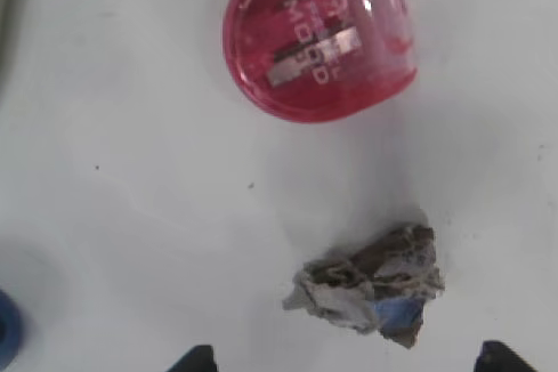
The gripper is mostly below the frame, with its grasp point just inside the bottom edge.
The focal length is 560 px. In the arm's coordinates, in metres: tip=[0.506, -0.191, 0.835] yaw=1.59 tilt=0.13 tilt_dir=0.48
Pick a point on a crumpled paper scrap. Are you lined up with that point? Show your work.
Crumpled paper scrap: pixel (368, 289)
Where the gripper would land: (335, 285)
Offset right in the picture ≈ 0.007 m
Offset up in the picture ≈ 0.004 m
Picture right, in the arm's axes = (cos(yaw), sin(yaw)) = (cos(1.59), sin(1.59)) = (-0.019, 1.000)
Picture up, in the arm's axes = (-sin(yaw), cos(yaw)) = (-1.000, -0.019)
Move = offset right × picture right + offset up × picture up = 0.007 × (-0.019, 1.000) + 0.004 × (-1.000, -0.019) = (-0.004, 0.007) m
Goal = tip + move = (0.506, -0.191) + (-0.004, 0.007) = (0.502, -0.184) m
Distance to move = √((-0.004)² + 0.007²) = 0.008 m
Lined up (within 0.02 m)? 0.008 < 0.02, so yes
